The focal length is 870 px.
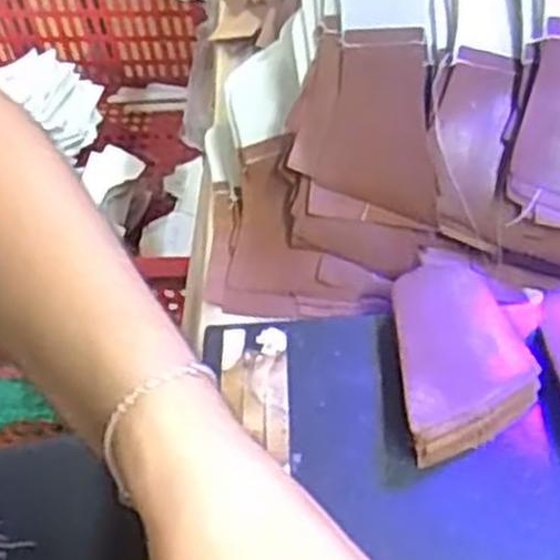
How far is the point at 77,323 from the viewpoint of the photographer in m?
0.282

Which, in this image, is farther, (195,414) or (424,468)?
(424,468)

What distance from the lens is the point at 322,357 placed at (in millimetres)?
414

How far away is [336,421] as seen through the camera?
0.393 m

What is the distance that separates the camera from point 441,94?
42.6cm

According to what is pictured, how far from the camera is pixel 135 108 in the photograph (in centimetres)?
105.6

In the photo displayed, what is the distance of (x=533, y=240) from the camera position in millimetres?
434

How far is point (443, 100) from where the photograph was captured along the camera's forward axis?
0.425 m

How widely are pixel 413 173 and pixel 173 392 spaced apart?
218 mm

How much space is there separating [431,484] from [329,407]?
57mm

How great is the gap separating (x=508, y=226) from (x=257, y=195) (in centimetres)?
13.9

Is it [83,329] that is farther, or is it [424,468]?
[424,468]

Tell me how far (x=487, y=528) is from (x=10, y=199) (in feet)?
0.747

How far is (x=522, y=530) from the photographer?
360mm

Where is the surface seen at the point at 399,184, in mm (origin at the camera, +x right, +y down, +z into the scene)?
(61, -49, 435)

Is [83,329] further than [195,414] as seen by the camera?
Yes

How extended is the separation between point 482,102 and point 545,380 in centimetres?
14.1

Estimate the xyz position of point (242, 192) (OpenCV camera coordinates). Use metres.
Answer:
(-0.021, -0.050, 0.490)

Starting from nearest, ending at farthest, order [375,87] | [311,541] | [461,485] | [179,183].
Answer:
[311,541] < [461,485] < [375,87] < [179,183]

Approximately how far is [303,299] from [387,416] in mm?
89

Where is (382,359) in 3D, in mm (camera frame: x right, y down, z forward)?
(48, 37, 407)

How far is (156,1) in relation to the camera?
94.8 cm

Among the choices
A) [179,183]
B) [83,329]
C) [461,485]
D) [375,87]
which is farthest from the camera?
[179,183]
